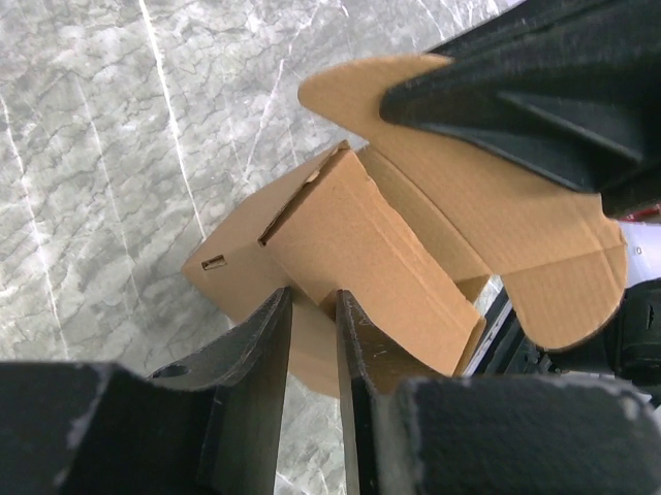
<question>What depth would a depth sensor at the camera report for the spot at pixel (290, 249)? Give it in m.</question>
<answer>Around 0.142 m</answer>
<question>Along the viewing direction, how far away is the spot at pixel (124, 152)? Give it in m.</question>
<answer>Around 0.210 m</answer>
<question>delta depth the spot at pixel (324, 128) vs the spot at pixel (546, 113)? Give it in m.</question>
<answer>Around 0.173 m</answer>
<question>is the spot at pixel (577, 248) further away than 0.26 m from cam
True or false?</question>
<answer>False</answer>
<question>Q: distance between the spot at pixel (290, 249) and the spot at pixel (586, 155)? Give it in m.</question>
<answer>Around 0.102 m</answer>
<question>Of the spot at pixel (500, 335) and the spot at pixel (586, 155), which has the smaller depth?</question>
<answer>The spot at pixel (586, 155)</answer>
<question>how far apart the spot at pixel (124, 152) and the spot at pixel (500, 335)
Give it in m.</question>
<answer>Around 0.338 m</answer>
